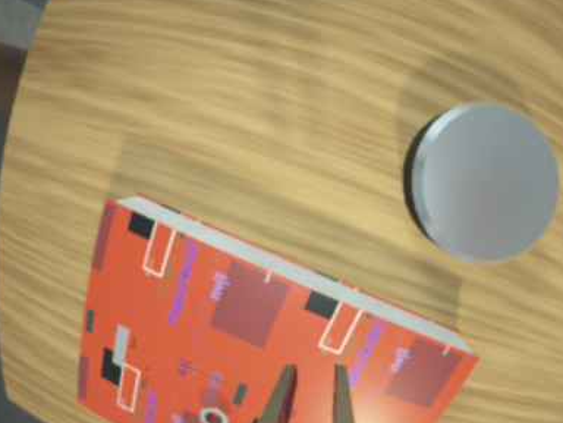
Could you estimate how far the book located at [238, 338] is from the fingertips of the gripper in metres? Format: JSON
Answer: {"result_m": 0.066}
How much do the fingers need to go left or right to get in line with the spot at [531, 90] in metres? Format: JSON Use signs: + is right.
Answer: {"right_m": 0.126}
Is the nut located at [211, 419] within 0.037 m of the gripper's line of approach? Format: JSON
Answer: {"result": false}
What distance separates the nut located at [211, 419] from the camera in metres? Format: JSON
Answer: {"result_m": 0.191}
